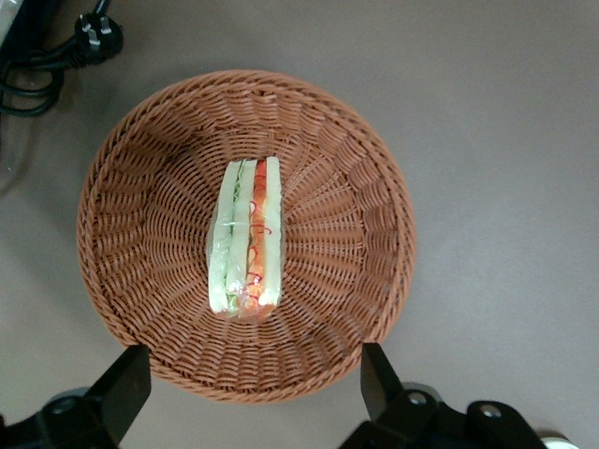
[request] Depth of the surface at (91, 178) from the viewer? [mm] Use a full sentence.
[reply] The surface at (91, 178) is at a depth of 304 millimetres.
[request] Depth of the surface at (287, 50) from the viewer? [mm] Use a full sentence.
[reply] The surface at (287, 50) is at a depth of 336 millimetres.
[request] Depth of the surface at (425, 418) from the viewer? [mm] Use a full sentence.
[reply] The surface at (425, 418) is at a depth of 97 millimetres.
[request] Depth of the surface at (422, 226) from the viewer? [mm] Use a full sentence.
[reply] The surface at (422, 226) is at a depth of 353 millimetres.
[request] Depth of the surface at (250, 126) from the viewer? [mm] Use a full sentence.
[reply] The surface at (250, 126) is at a depth of 334 millimetres.
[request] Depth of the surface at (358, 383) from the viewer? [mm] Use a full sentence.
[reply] The surface at (358, 383) is at a depth of 383 millimetres.
